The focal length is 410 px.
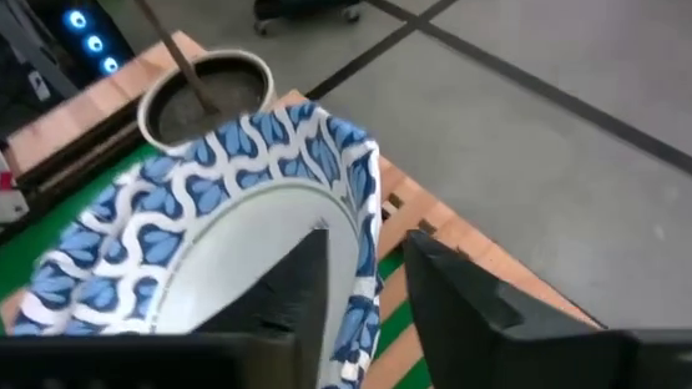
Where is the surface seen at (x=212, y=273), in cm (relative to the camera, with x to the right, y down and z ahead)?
(-8.0, 4.8, 24.1)

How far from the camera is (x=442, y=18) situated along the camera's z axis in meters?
1.773

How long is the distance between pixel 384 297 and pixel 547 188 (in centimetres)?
119.2

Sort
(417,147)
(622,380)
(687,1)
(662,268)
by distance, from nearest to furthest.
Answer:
(622,380)
(662,268)
(417,147)
(687,1)

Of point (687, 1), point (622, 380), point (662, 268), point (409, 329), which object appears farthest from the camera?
point (687, 1)

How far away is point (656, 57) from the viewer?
4.805 ft

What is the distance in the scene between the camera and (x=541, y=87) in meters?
1.477

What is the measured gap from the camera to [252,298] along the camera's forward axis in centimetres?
6.9

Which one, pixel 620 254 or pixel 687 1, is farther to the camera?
pixel 687 1

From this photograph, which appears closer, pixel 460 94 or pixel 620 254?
pixel 620 254

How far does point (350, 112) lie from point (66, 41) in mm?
1316

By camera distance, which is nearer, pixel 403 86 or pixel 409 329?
pixel 409 329

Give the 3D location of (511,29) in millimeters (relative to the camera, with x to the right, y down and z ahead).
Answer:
(689, -687, 1665)

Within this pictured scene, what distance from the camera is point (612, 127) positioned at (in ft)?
4.370

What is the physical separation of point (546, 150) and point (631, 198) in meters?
0.276

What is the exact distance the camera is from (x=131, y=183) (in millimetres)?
227

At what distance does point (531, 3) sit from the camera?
1728 millimetres

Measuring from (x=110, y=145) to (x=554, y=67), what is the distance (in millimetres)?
1532

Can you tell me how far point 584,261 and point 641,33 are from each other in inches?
40.41

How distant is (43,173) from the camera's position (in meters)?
0.541

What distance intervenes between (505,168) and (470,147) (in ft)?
0.444

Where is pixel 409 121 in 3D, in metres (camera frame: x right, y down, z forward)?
(0.233, -0.268, 1.480)

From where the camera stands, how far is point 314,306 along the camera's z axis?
7.9 cm
